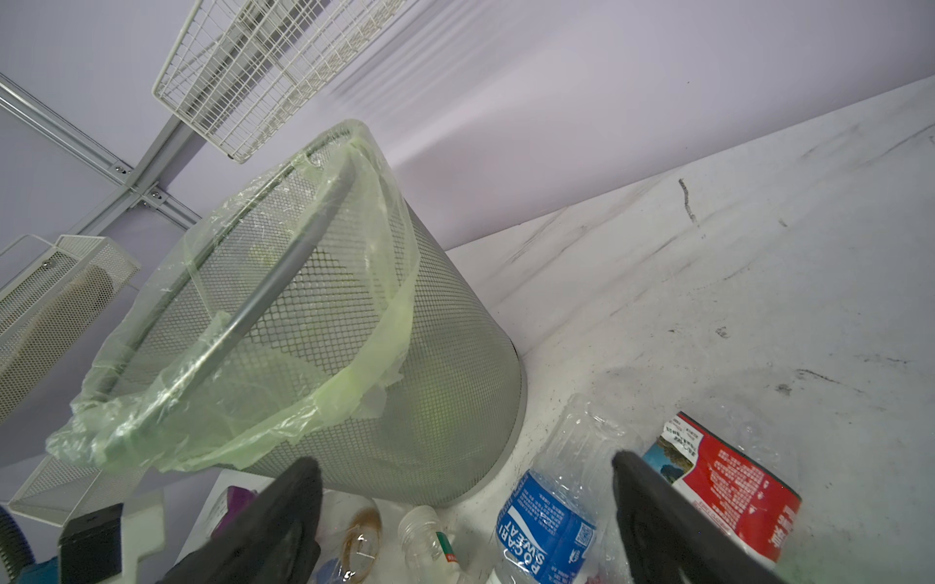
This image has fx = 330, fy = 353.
Input: if the hand moves 0.09 m straight ahead, does it still fall short of the red label seen at column 748, row 501
a) Yes
b) No
Output: b) No
Input: How much lateral travel brings the tool tip in line with the red label seen at column 748, row 501?
a) right 0.165 m
b) left 0.165 m
Output: a) right 0.165 m
Input: Up or down from the gripper's aim in the wrist cam: how far to the blue Pocari bottle?
a) up 0.153 m
b) down 0.153 m
Output: b) down 0.153 m
Input: need to line the fingers up with the blue Pocari bottle, which way, left or right?
a) left
b) right
Output: b) right
Input: Tell me how much farther the gripper must advance to line up with the blue Pocari bottle.
a) 0.076 m
b) 0.036 m
Output: a) 0.076 m
Input: in gripper frame, up/down to the red label seen at column 748, row 501?
a) down 0.102 m
b) up 0.102 m
Output: a) down 0.102 m
